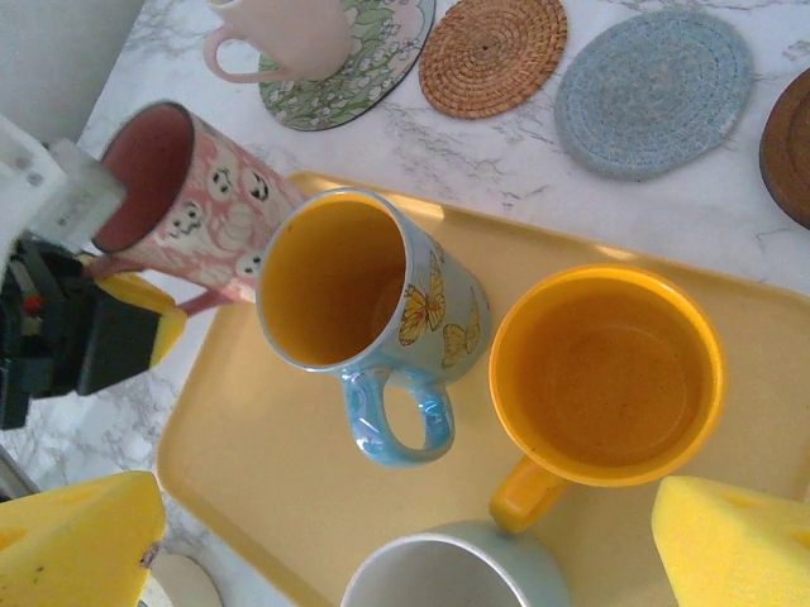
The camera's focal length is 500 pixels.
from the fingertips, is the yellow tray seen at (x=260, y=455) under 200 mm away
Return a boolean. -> false
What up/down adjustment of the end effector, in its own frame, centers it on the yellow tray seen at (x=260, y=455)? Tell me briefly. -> It's 174 mm down in the gripper's frame.
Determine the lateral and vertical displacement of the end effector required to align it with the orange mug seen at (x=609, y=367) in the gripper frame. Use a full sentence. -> It's 105 mm right and 66 mm down in the gripper's frame.
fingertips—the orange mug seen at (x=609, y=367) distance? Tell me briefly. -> The orange mug seen at (x=609, y=367) is 200 mm away.
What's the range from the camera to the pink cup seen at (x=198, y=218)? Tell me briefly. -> The pink cup seen at (x=198, y=218) sits about 250 mm away.
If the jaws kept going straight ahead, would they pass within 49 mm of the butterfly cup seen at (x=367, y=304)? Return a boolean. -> false
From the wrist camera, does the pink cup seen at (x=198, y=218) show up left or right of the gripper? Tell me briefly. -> From what I can see, left.
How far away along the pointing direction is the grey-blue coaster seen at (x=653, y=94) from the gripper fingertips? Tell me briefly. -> 247 mm ahead.
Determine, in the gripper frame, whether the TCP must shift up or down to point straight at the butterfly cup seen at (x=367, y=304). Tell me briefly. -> It's down in the gripper's frame.
